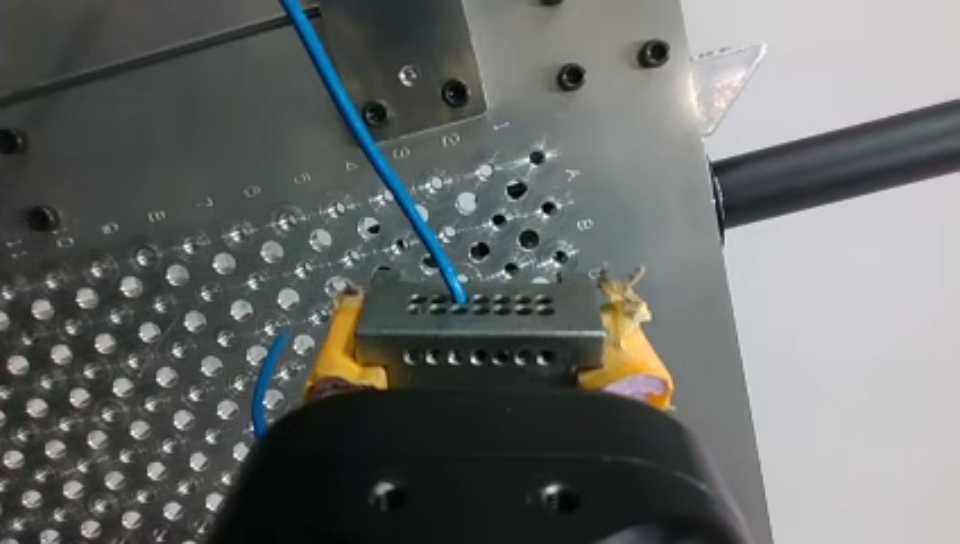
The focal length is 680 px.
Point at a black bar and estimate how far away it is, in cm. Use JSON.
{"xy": [870, 157], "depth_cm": 31.2}
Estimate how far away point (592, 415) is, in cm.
8.9
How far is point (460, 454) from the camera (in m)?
0.082
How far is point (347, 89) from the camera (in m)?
0.271
